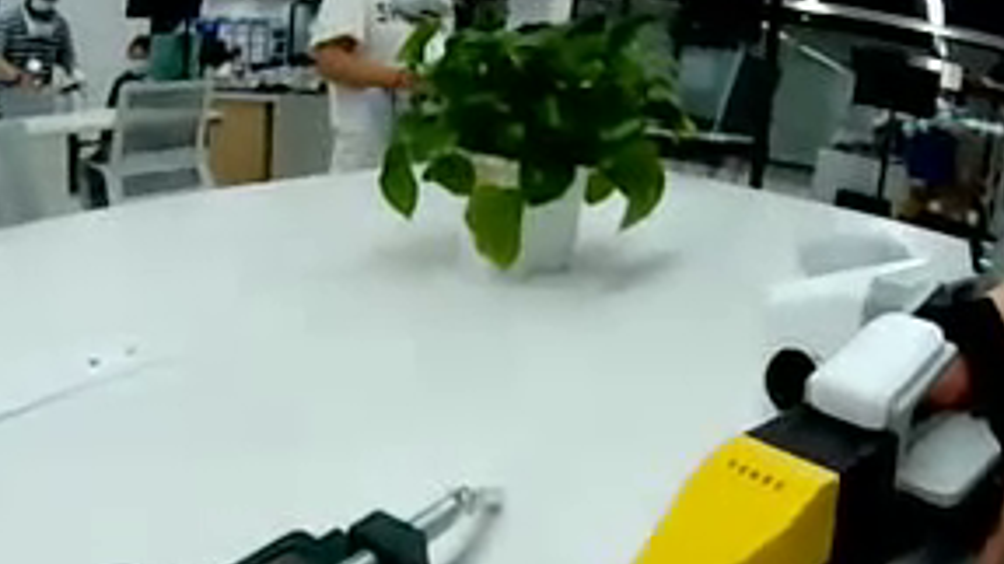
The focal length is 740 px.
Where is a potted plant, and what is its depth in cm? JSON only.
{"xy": [533, 124], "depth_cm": 72.6}
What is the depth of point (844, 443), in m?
0.138
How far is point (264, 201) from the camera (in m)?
1.124
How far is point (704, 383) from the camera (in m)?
0.585
